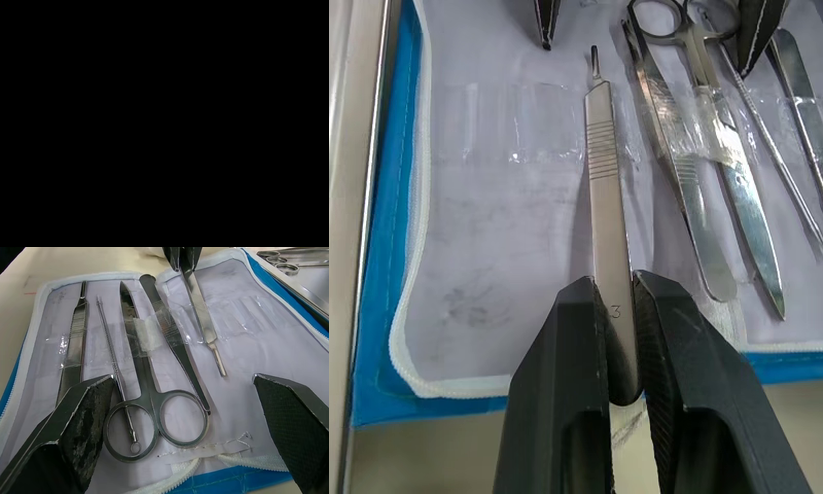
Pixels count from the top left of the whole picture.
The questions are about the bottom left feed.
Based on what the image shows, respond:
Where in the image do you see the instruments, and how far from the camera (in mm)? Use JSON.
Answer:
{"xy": [150, 375], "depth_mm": 107}

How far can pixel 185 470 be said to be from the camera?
3.15 inches

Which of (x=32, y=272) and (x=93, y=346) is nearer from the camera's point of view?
(x=93, y=346)

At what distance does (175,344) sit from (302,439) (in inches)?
2.98

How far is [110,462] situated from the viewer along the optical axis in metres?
0.08

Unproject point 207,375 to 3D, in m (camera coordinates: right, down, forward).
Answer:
(0.022, 0.004, 0.106)

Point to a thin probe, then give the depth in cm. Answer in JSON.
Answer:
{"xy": [120, 390], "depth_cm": 10.2}

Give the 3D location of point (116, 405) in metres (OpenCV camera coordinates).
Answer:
(-0.023, 0.018, 0.096)

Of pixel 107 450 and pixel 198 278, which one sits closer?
pixel 107 450

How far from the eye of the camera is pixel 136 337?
12.3 cm

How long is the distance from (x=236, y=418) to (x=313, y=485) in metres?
0.04

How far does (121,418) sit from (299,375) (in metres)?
0.09

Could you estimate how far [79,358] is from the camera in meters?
0.11

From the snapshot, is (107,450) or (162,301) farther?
(162,301)

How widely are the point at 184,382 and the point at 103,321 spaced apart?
6.9cm

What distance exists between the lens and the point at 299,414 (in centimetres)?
6.6

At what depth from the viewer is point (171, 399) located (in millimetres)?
100

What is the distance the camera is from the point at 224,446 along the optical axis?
86 millimetres

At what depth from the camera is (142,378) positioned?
10.6cm
